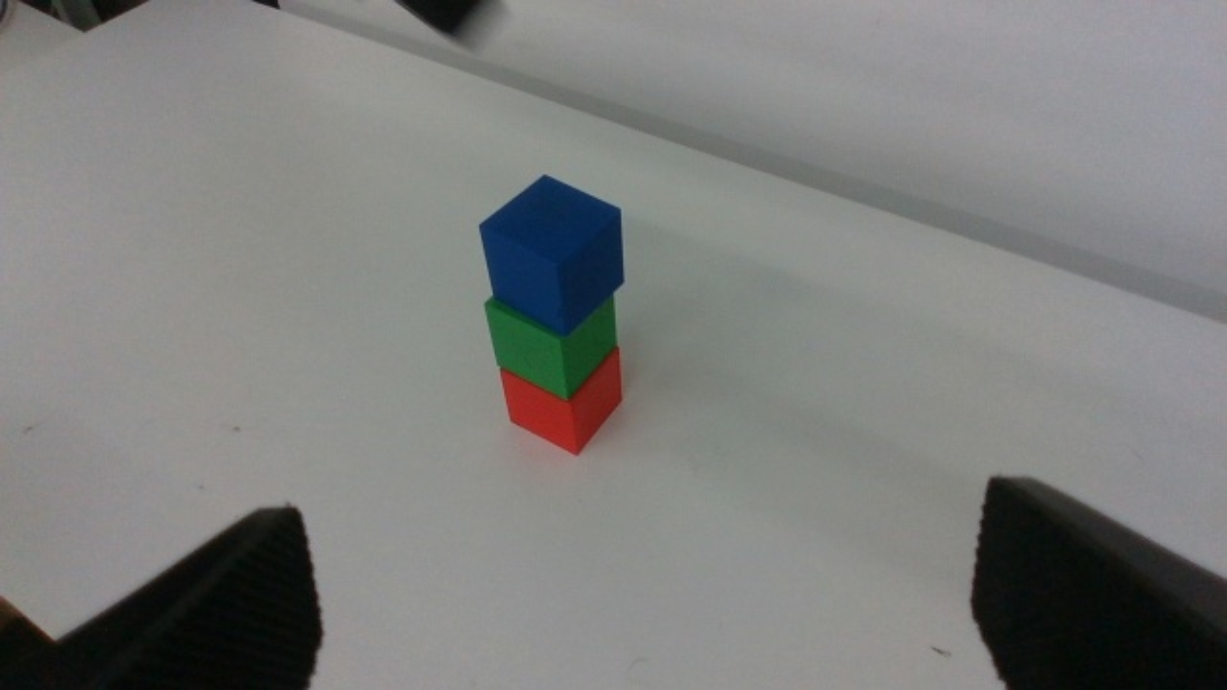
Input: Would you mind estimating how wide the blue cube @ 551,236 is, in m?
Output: 0.08 metres
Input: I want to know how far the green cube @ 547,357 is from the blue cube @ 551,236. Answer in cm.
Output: 7 centimetres
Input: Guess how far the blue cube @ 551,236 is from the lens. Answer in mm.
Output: 416 millimetres
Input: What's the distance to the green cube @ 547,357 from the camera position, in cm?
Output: 45 centimetres
